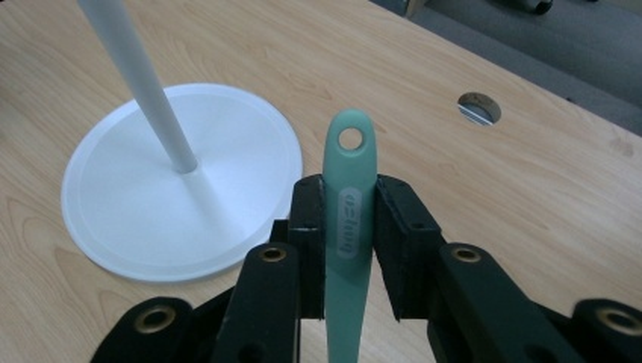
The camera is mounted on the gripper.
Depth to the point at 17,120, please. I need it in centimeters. ~32.4 cm
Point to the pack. Not found
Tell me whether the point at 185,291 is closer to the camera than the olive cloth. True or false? Can't see any olive cloth
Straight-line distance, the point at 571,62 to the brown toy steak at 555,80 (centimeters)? Can't see any brown toy steak
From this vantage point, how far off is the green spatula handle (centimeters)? ~10.0 cm
